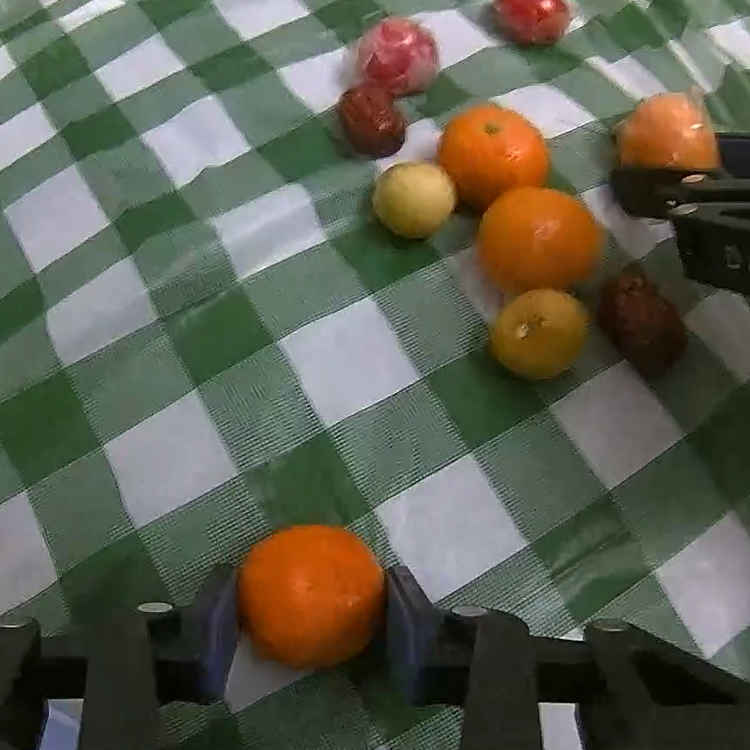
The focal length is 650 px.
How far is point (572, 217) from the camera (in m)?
0.178
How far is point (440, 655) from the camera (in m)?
0.100
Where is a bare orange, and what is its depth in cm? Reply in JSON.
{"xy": [311, 607], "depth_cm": 13.5}
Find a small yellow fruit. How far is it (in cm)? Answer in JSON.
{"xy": [414, 199], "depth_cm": 19.4}
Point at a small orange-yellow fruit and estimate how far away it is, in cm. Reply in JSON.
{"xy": [538, 334], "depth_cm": 17.2}
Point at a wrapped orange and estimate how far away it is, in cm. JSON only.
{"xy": [664, 134], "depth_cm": 18.6}
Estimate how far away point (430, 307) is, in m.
0.197
